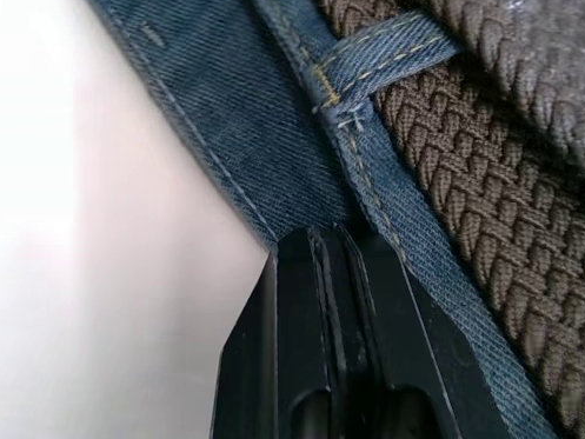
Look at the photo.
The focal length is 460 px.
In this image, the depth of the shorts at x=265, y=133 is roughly 10.1cm.
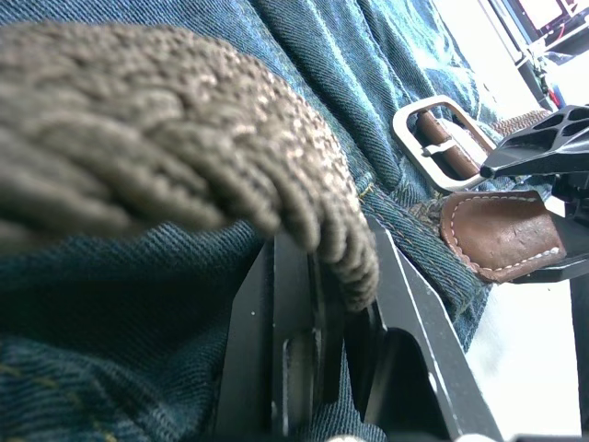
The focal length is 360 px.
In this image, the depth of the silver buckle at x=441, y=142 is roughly 16.4cm.
